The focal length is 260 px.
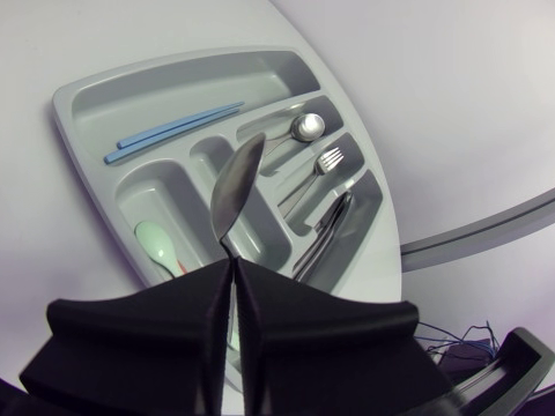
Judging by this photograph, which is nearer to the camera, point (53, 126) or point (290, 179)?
point (53, 126)

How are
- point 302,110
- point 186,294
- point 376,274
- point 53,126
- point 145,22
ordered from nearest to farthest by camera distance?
point 186,294, point 53,126, point 145,22, point 302,110, point 376,274

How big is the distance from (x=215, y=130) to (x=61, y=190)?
0.135m

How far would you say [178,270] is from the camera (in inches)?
7.53

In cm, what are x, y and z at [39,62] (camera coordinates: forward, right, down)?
(13.9, -21.5, -13.6)

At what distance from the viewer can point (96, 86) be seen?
0.151 metres

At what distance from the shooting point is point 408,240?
81.8cm

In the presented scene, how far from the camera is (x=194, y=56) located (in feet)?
0.710

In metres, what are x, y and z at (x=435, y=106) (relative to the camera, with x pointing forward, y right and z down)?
(0.552, 0.417, -0.247)

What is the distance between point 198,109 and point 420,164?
63.8cm

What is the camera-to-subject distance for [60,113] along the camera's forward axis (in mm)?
128

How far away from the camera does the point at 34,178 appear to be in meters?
0.129

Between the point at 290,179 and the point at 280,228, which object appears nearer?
the point at 280,228

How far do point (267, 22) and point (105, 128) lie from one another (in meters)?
0.462

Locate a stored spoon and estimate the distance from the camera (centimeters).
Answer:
[300, 126], 36.5 centimeters

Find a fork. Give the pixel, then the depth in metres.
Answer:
(331, 160), 0.395 metres

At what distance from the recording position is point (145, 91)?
0.683 feet

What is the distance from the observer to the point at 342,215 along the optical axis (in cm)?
39.5

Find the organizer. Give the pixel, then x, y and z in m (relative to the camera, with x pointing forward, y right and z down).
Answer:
[167, 91], at (0.233, -0.110, -0.120)

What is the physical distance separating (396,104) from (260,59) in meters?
0.447

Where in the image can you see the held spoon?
(236,185)
